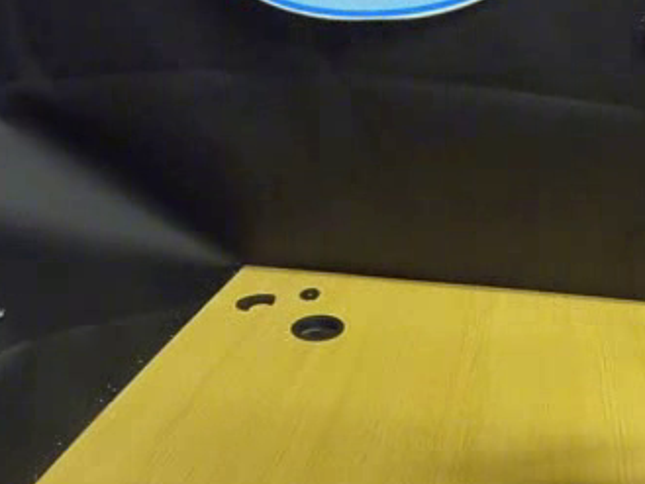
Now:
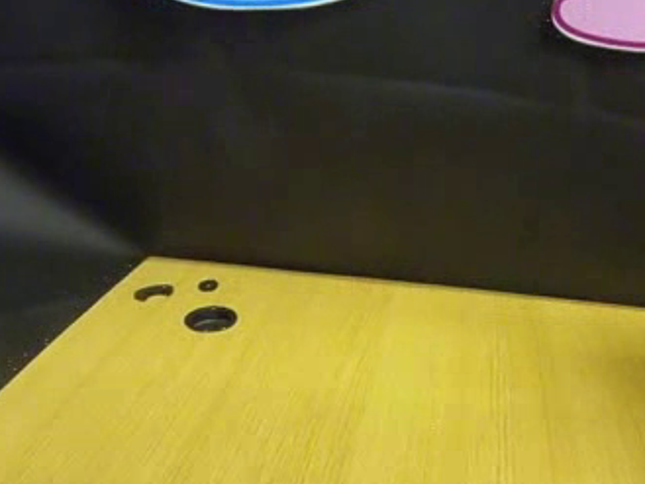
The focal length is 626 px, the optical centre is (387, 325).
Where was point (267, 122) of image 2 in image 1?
[375, 132]
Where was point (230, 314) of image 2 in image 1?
[335, 323]
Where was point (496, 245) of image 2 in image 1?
[601, 253]
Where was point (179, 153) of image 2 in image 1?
[284, 163]
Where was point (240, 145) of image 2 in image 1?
[347, 155]
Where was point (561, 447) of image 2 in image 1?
out of view
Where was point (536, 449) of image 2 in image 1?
out of view
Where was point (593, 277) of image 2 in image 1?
out of view
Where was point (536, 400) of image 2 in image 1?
out of view
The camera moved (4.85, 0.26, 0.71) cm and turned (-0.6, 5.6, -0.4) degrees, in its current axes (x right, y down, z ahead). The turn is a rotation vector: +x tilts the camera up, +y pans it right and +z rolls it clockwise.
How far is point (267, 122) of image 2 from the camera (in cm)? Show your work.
Match in image 1: (375, 132)
Lens distortion: too large to triangulate
Depth by eye ≈ 56.3 cm
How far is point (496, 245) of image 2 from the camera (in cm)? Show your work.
Match in image 1: (601, 253)
Lens distortion: too large to triangulate
Depth by eye ≈ 63.2 cm
